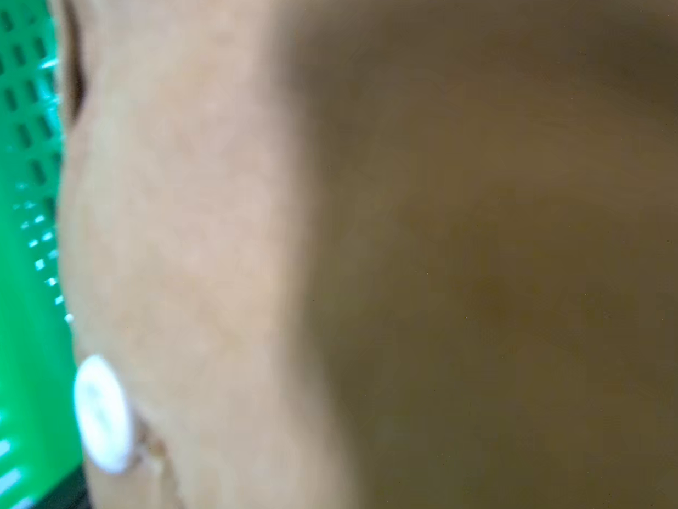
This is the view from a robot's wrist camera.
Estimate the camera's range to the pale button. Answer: 67 millimetres
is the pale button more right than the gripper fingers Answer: no
